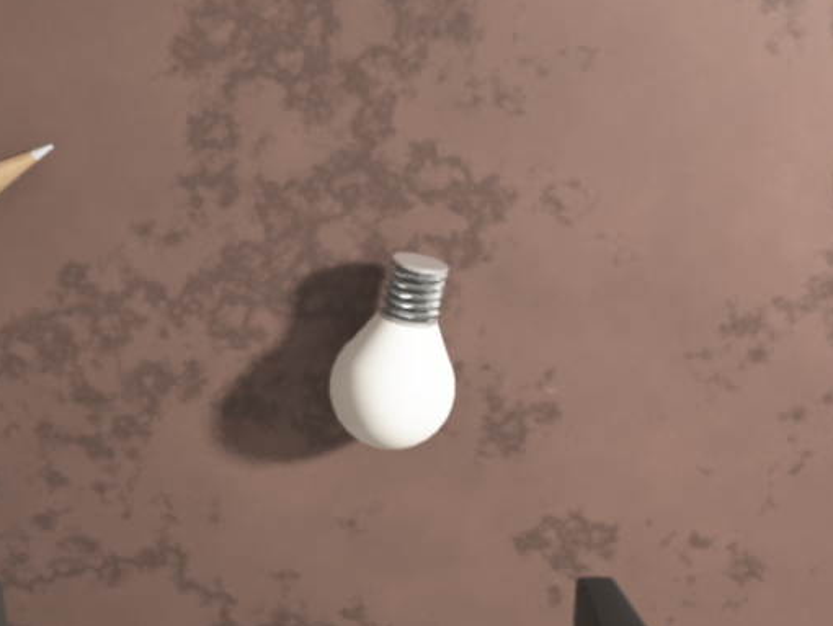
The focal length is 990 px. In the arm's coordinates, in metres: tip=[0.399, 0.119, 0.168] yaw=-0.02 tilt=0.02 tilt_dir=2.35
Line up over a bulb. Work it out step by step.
Bulb: pixel (397, 362)
Where the gripper would land: (341, 359)
Error right in the picture ≈ 0.013 m
Error up in the picture ≈ 0.001 m
Picture right, in the arm's axes = (cos(yaw), sin(yaw)) = (cos(-0.02), sin(-0.02)) = (1.000, -0.020)
Picture up, in the arm's axes = (-sin(yaw), cos(yaw)) = (0.020, 1.000)
Move = error right × picture right + error up × picture up = 0.013 × (1.000, -0.020) + 0.001 × (0.020, 1.000) = (0.013, 0.001) m
Target = tip + move = (0.399, 0.119) + (0.013, 0.001) = (0.412, 0.120) m
Distance to move = √(0.013² + 0.001²) = 0.013 m
Lined up to begin with (within 0.02 m)? 0.013 < 0.02, so yes
